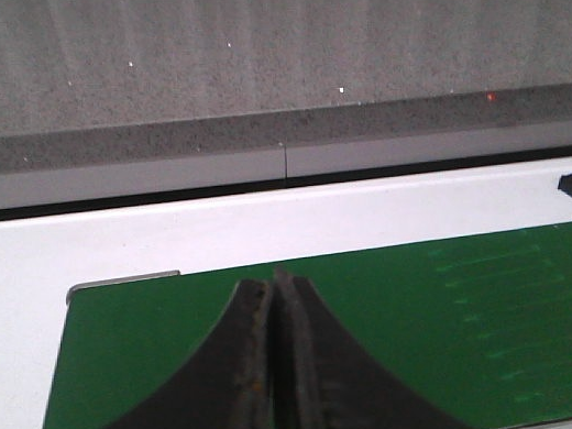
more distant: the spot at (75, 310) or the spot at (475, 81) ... The spot at (475, 81).
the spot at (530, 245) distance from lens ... 40.0 cm.
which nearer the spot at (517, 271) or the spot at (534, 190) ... The spot at (517, 271).
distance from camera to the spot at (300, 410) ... 7.7 cm.
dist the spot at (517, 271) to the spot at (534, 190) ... 22.0 cm.
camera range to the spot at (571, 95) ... 55.8 cm.
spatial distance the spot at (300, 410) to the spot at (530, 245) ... 36.8 cm.
